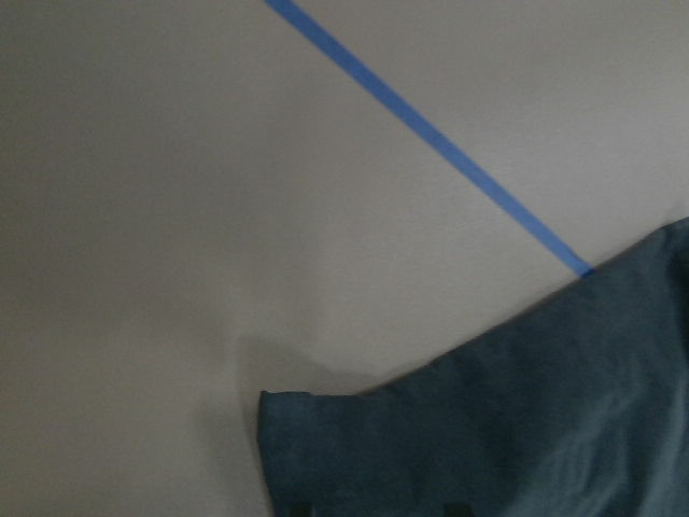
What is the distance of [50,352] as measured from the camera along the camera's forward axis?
191 mm

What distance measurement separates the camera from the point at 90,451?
19.3 cm

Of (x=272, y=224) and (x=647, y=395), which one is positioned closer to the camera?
(x=272, y=224)

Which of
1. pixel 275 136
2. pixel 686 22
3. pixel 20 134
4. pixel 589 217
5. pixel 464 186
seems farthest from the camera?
pixel 686 22

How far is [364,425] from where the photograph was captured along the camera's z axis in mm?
230

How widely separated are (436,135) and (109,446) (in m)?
0.20

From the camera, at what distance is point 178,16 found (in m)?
0.21

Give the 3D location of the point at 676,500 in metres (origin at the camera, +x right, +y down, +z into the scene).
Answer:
(0.192, 0.139, 0.288)

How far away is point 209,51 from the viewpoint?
0.22 metres

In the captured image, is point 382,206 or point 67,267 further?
point 382,206

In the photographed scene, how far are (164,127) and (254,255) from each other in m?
0.07

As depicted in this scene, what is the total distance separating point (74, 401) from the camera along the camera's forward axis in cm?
19.3

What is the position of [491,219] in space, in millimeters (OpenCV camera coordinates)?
(77, -22, 263)

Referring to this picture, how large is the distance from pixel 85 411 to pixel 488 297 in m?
0.19

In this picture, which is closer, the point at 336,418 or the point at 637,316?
the point at 336,418

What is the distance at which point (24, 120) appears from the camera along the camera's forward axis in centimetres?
19.2

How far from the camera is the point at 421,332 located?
24.5 cm

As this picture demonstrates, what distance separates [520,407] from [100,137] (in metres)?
0.23

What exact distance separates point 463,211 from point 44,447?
0.21 m

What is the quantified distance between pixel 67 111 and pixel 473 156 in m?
0.19

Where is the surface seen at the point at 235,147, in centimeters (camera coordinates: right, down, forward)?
(-4.8, -5.0, 21.9)

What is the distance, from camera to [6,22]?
0.19 meters

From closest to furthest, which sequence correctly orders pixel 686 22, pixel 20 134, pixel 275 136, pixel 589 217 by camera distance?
pixel 20 134
pixel 275 136
pixel 589 217
pixel 686 22
